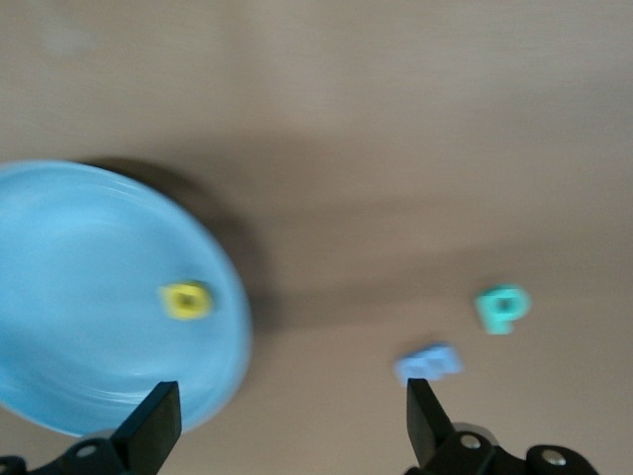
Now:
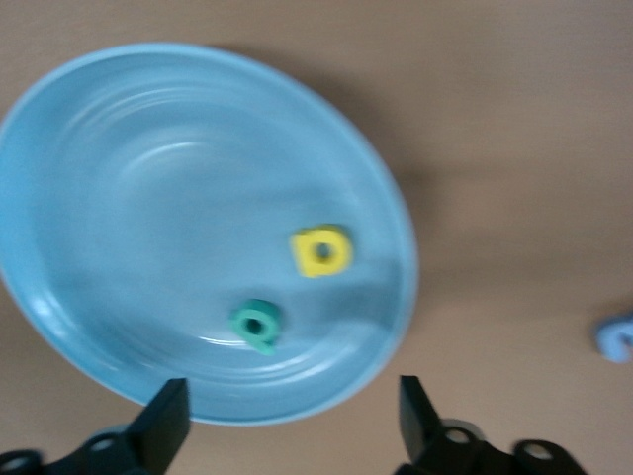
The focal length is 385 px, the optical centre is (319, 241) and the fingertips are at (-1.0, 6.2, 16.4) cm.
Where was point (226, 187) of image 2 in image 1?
[116, 255]
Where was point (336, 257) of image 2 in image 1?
[198, 305]
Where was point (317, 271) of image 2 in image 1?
[184, 315]
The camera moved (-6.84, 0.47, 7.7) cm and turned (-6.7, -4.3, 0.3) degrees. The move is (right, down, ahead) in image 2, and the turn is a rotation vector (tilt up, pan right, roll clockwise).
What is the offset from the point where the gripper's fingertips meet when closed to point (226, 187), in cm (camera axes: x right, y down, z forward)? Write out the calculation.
Match in image 1: (116, 255)
Lens distortion: small
Without the rotation = (116, 255) rotated by (6.7, 4.3, -0.3) degrees = (151, 211)
Shift in x = 151 - 226 = -75 px
Pixels from centre = 151 - 319 = -168 px
Depth = (focal length * move right - pixels from centre * move ahead) / shift = (385 * (-6.84) - (-168) * 7.7) / (-75) = (-2633.4 - (-1293.6)) / (-75) = -1339.8 / (-75) = 17.9 cm
Right of the camera = (x - centre x) * depth / focal length = (226 - 319) * 17.9 / 385 = -4.3 cm
Down from the camera = (y - centre y) * depth / focal length = (187 - 241) * 17.9 / 385 = -2.5 cm
From the fingertips = (right, down, depth) - fingertips = (-4.3, -2.5, 17.9) - (-1.0, 6.2, 16.4) = (-3.3, -8.7, 1.5) cm
Between the fingers? no
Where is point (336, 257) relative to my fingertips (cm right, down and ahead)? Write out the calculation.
Match in image 1: (198, 305)
Lens distortion: small
Without the rotation = (198, 305) rotated by (6.7, 4.3, -0.3) degrees = (231, 259)
Shift in x = 231 - 336 = -105 px
Pixels from centre = 231 - 319 = -88 px
Depth = (focal length * move right - pixels from centre * move ahead) / shift = (385 * (-6.84) - (-88) * 7.7) / (-105) = (-2633.4 - (-677.6)) / (-105) = -1955.8 / (-105) = 18.6 cm
Right of the camera = (x - centre x) * depth / focal length = (336 - 319) * 18.6 / 385 = 0.8 cm
Down from the camera = (y - centre y) * depth / focal length = (257 - 241) * 18.6 / 385 = 0.8 cm
From the fingertips = (right, down, depth) - fingertips = (0.8, 0.8, 18.6) - (-1.0, 6.2, 16.4) = (1.8, -5.4, 2.2) cm
Between the fingers? no
